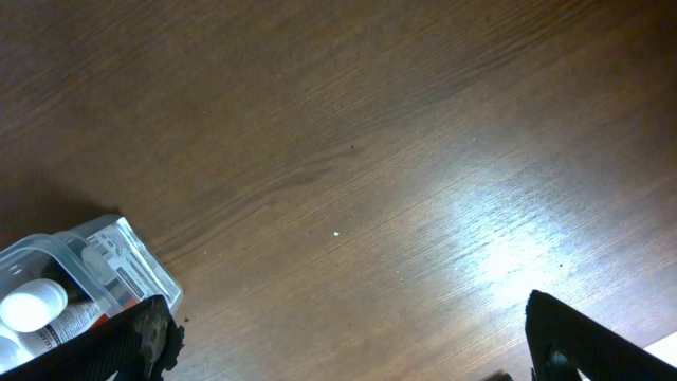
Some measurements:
(1) How far in the gripper's pointing direction does the white cap at pixel x=34, y=303 lie beyond the fingertips?
A: 0.20 metres B: 0.39 metres C: 0.10 metres
Solution: C
(2) need to line the fingers up with the white cap at pixel x=34, y=303, which way, left or right?
A: left B: right
Solution: A
